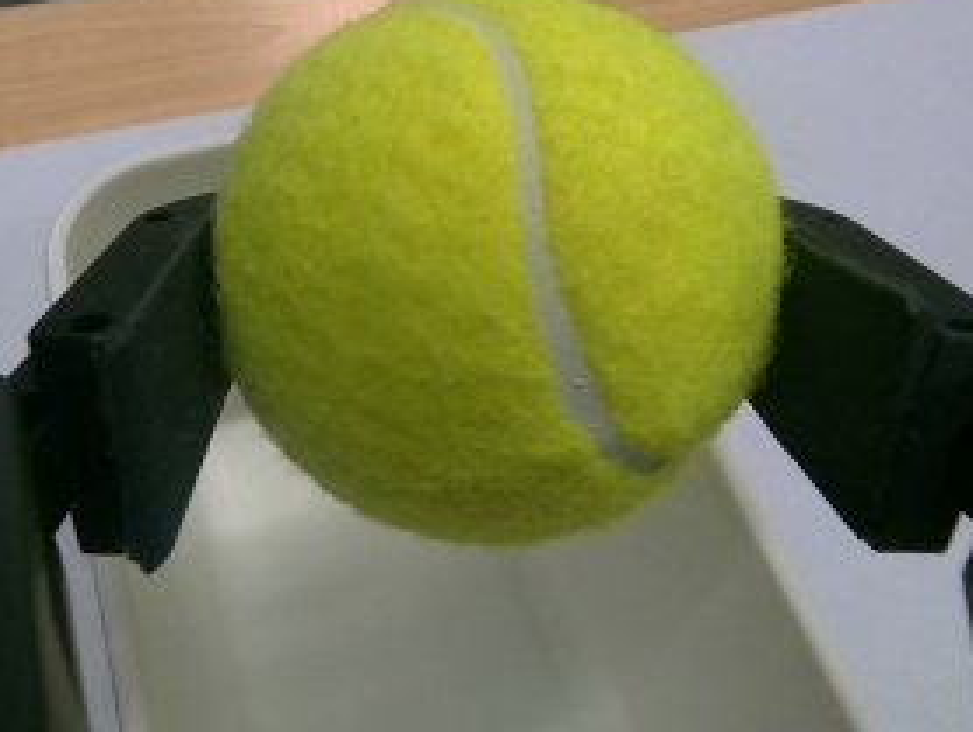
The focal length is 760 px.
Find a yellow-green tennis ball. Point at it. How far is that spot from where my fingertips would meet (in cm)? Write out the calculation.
Where the fingertips would meet: pixel (467, 279), depth ≈ 10.8 cm
Yellow-green tennis ball: pixel (498, 239), depth ≈ 5.9 cm
Ahead = object depth - fingertip depth = 5.9 - 10.8 = -4.9 cm
Right of the fingertips ≈ 0.0 cm
Down from the fingertips ≈ -0.1 cm
Straight-line distance = √(ahead² + right² + down²) = √((-4.9)² + 0.0² + (-0.1)²) = 4.9 cm
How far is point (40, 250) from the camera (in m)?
0.235
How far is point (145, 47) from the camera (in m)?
0.308
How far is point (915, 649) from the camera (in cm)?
19.6
